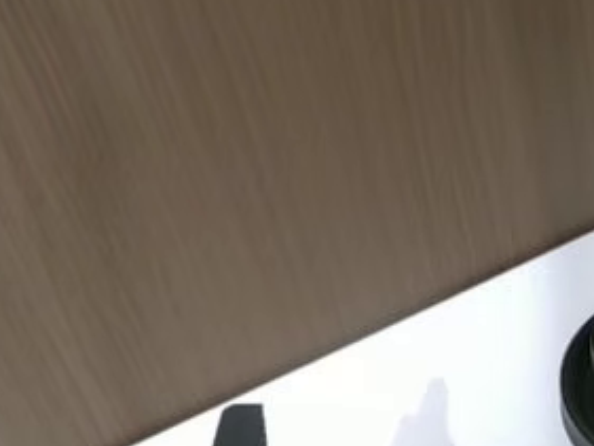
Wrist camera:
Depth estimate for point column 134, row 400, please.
15.5 inches
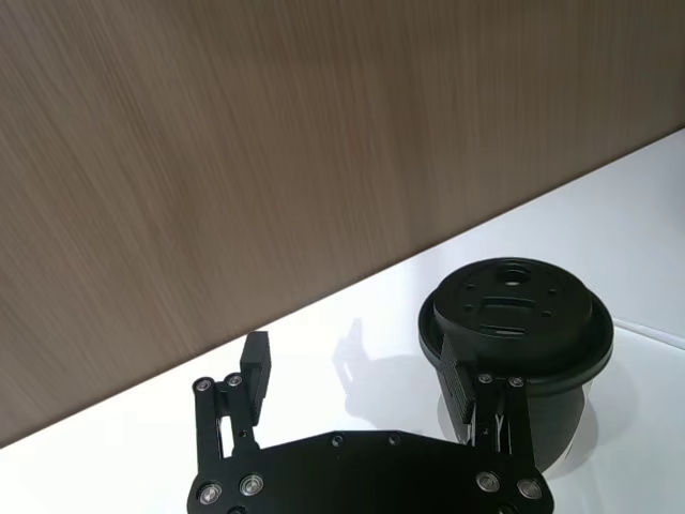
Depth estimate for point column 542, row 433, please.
7.5 inches
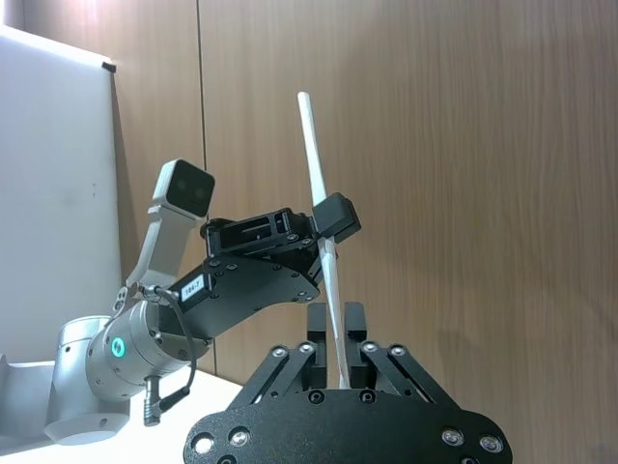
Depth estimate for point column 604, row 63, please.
12.4 inches
